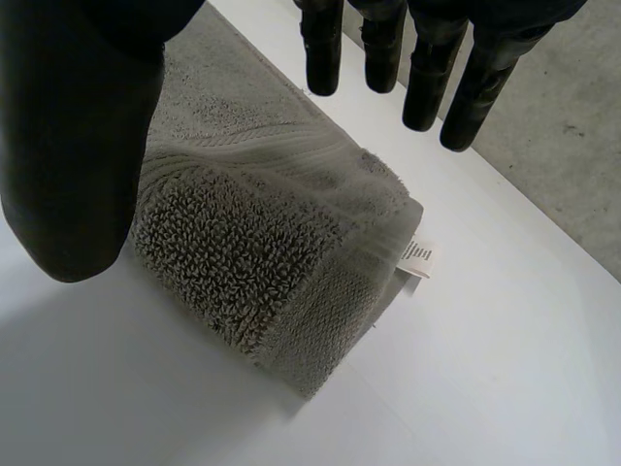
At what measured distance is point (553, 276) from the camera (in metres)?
0.38

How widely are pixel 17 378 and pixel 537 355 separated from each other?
0.890 feet

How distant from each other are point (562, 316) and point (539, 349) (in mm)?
89

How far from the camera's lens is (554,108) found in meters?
0.54

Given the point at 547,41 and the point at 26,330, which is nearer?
the point at 26,330

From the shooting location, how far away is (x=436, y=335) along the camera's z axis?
19.6 centimetres

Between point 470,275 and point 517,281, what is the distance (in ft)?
0.25

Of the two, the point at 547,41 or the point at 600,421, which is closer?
the point at 600,421

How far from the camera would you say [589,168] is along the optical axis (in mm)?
543

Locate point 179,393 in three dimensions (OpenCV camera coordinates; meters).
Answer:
(-0.039, 0.050, 0.117)

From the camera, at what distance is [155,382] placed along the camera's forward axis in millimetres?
117

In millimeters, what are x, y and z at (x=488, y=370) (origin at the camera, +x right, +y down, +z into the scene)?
(97, 75, 203)

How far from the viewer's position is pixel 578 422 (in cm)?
22.4

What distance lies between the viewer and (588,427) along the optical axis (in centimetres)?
22.7

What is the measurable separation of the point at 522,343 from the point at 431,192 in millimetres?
150

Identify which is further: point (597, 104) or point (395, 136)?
point (597, 104)

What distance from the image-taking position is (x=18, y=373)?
10.4 centimetres
